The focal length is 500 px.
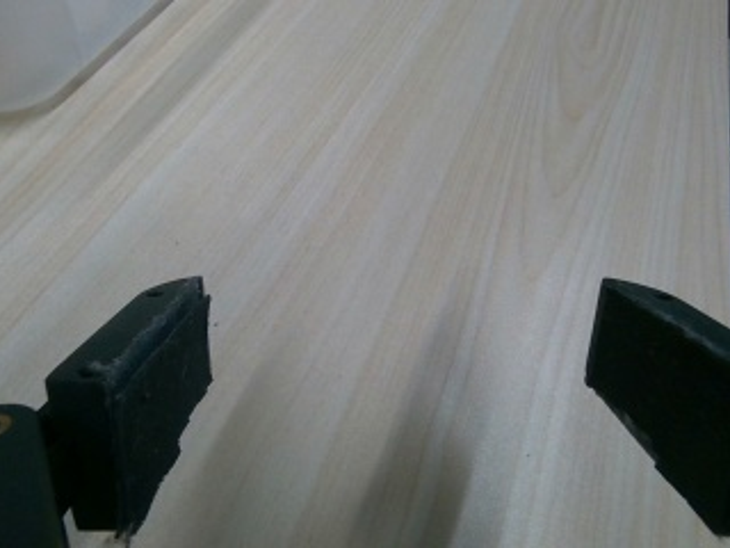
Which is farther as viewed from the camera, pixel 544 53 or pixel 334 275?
pixel 544 53

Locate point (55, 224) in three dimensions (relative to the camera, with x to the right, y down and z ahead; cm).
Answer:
(-8.6, -1.4, 13.5)

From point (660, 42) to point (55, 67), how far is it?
0.26 metres

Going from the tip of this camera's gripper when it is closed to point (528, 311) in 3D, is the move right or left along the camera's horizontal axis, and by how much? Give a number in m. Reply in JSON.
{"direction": "right", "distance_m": 0.042}

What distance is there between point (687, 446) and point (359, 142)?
0.13 meters

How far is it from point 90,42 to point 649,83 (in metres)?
0.23

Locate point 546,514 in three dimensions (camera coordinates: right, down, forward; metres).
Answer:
(0.045, 0.060, 0.123)

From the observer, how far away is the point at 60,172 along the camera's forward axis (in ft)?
0.47

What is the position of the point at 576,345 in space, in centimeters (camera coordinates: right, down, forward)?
(6.3, 2.2, 14.9)

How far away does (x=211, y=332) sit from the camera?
129 millimetres

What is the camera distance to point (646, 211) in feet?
0.60

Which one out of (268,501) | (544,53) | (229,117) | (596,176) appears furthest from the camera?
(544,53)

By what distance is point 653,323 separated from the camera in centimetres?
7.9

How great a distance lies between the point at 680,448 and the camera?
75 mm

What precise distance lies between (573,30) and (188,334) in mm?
234

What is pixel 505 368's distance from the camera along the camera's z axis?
0.14 metres

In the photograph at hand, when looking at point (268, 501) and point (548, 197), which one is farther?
point (548, 197)

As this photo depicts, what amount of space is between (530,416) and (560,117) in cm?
12.5

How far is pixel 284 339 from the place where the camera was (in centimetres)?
13.2

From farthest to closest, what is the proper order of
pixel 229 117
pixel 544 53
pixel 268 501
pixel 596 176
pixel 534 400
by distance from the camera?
pixel 544 53 → pixel 596 176 → pixel 229 117 → pixel 534 400 → pixel 268 501

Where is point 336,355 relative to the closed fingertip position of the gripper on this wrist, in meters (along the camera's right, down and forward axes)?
(-0.015, 0.014, 0.019)

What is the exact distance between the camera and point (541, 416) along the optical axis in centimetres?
13.6

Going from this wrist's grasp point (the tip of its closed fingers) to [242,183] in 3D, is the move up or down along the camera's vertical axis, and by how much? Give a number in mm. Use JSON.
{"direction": "up", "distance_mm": 36}

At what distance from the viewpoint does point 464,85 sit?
19.8 cm

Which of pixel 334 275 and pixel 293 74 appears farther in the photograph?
pixel 293 74

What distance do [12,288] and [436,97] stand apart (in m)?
0.15

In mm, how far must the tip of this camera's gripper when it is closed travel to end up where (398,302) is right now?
31
